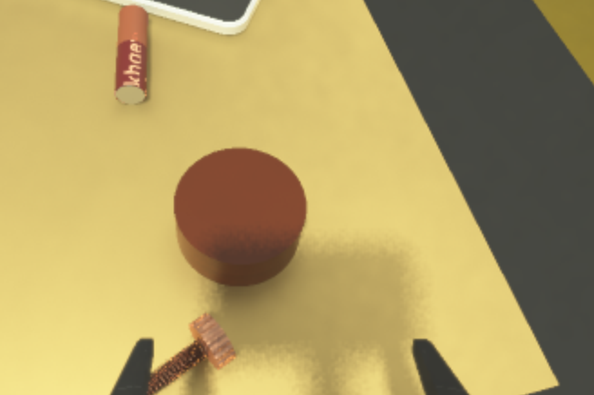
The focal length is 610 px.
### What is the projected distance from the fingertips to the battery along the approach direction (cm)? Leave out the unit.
16.3

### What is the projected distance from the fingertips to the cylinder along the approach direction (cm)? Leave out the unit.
8.8

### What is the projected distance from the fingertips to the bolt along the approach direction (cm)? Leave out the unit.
5.2

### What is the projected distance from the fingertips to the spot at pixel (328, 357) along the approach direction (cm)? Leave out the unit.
6.1

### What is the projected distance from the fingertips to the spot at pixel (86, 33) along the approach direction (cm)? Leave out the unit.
19.3

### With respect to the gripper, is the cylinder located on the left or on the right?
left

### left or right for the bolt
left

